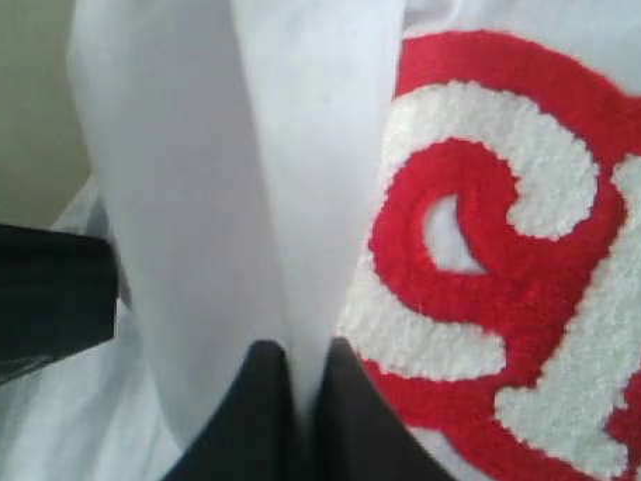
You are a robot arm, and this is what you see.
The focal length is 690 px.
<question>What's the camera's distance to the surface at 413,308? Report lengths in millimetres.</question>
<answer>154 mm</answer>
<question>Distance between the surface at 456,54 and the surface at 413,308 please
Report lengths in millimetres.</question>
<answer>55 mm</answer>
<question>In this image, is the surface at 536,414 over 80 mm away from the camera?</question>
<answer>yes</answer>
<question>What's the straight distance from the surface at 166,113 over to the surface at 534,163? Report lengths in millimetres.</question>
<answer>86 mm</answer>
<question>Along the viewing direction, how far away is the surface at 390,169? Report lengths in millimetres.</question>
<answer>152 mm</answer>
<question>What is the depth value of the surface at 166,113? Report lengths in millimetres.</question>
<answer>166 mm</answer>
